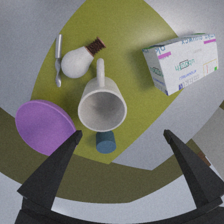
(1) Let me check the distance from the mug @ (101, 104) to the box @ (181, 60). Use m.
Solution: Approx. 0.174 m.
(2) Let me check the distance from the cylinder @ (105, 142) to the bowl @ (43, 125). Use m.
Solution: Approx. 0.163 m.
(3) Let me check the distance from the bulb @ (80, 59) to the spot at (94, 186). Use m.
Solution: Approx. 2.818 m.
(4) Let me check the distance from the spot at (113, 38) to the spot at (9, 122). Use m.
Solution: Approx. 1.682 m.
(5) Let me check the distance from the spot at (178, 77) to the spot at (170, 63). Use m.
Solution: Approx. 0.032 m.
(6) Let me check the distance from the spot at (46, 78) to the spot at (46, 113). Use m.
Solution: Approx. 0.082 m.
